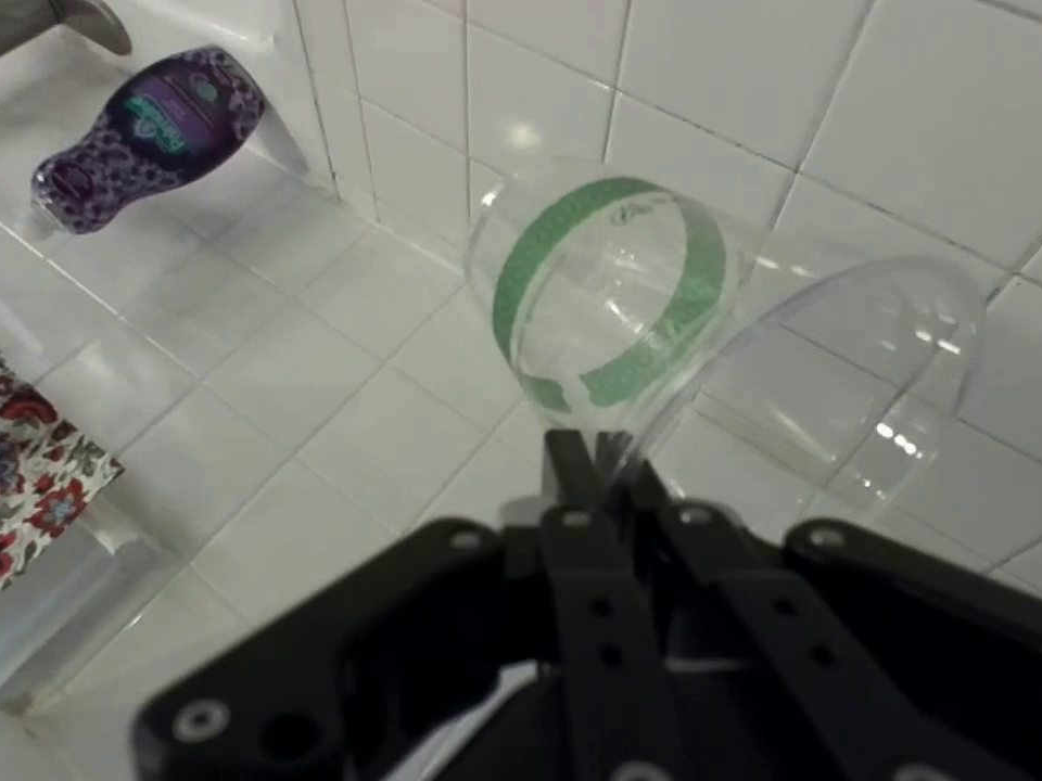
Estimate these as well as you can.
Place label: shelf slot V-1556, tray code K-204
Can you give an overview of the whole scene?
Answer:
The view looks down over a black gripper toward a white tiled surface and a tiled wall. Clear see-through items are at the gripper's tips, one of them marked with a green band. A decorated bottle lies at the upper left, and a piece of floral-patterned material shows at the left edge.
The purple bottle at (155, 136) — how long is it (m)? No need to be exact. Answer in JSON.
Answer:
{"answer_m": 0.22}
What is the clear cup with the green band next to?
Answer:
It is next to another clear, rounded plastic or glass item.
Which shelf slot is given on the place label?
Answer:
Shelf slot V-1556
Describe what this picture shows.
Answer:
A black gripper is at a clear cup with a green band, with white tiles behind it and a bottle off to the side.
